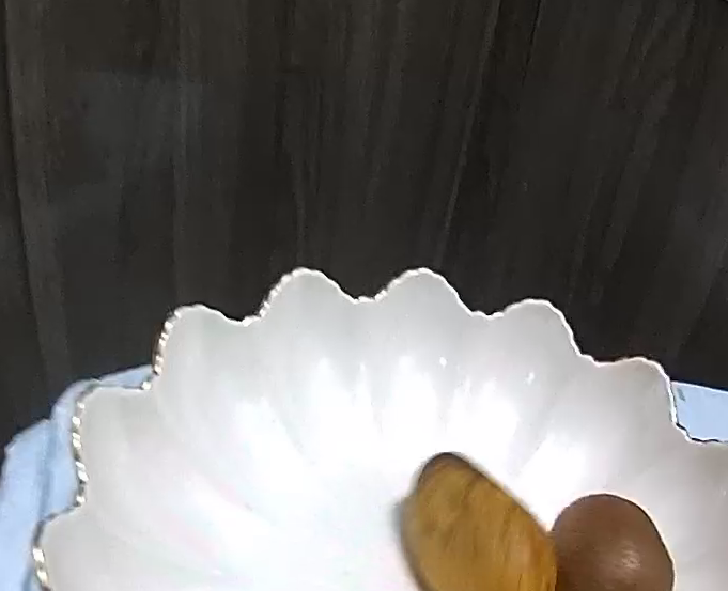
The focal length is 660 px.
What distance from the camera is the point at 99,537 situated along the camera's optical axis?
18.4 centimetres

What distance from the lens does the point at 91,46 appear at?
0.32 metres

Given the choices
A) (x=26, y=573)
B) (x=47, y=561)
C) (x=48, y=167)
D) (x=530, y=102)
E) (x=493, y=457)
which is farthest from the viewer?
(x=530, y=102)

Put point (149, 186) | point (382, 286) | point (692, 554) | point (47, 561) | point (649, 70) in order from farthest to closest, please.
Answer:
1. point (382, 286)
2. point (649, 70)
3. point (149, 186)
4. point (692, 554)
5. point (47, 561)

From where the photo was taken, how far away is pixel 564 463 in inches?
12.00

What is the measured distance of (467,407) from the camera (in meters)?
0.32

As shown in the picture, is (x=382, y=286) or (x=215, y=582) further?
(x=382, y=286)

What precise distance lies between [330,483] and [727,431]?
11.29 inches

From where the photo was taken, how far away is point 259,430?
27.1 centimetres

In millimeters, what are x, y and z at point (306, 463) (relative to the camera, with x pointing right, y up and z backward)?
(-25, -74, -282)

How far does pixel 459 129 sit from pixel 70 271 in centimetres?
39.6

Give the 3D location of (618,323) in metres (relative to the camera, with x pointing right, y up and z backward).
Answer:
(0.239, -0.016, -0.586)

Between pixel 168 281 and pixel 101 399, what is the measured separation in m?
0.24

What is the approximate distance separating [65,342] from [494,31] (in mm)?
467

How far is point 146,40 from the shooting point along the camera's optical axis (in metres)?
0.35

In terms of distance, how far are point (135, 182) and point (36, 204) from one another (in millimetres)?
66

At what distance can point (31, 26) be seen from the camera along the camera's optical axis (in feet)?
0.95

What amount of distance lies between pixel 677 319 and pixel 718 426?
165 millimetres

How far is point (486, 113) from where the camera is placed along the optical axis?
62.4 centimetres

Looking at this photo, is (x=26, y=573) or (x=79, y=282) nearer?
(x=26, y=573)

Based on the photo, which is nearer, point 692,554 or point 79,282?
point 692,554

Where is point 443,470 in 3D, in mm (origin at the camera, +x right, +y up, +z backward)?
(34, -72, -269)

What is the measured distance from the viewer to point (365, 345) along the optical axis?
0.31 meters
